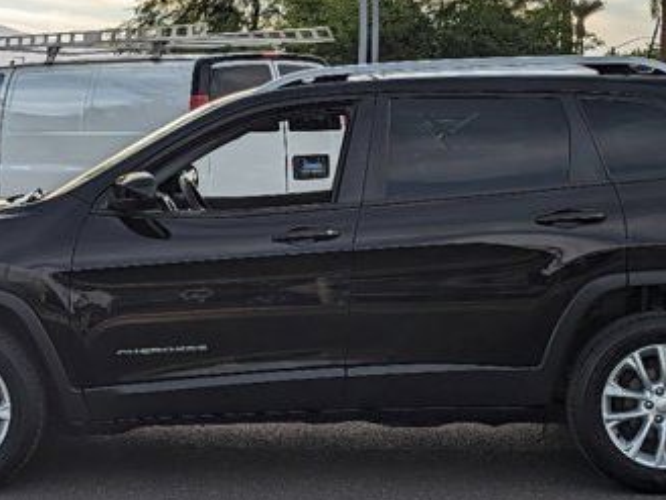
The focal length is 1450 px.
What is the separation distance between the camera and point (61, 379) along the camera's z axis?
5649 mm

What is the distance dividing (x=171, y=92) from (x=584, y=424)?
28.5ft

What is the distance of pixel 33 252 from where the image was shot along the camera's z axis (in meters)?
5.68

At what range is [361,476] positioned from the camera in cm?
597

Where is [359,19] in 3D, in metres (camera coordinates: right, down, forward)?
(0.52, -4.57, 28.65)

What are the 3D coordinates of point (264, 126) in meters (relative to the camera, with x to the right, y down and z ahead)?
(-0.29, -0.51, 6.01)

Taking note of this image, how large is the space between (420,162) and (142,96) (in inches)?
327

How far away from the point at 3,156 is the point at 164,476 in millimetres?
9398

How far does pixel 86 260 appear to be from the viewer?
5.68 metres

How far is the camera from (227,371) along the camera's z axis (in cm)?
563

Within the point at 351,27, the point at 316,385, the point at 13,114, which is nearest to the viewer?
the point at 316,385

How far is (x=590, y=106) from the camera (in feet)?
19.6

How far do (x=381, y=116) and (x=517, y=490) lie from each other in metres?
1.61

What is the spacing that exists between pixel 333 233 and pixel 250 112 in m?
0.66

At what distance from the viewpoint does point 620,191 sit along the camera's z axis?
19.0 ft

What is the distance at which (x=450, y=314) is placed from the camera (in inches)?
223

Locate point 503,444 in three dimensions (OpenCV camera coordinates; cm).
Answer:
(78, 89, 663)

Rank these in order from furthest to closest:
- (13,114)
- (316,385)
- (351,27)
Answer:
1. (351,27)
2. (13,114)
3. (316,385)

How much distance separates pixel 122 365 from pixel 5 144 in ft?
31.2

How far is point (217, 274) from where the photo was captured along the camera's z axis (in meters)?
5.65

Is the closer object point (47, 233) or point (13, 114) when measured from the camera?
point (47, 233)

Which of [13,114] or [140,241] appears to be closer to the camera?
[140,241]

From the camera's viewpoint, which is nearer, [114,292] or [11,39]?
[114,292]
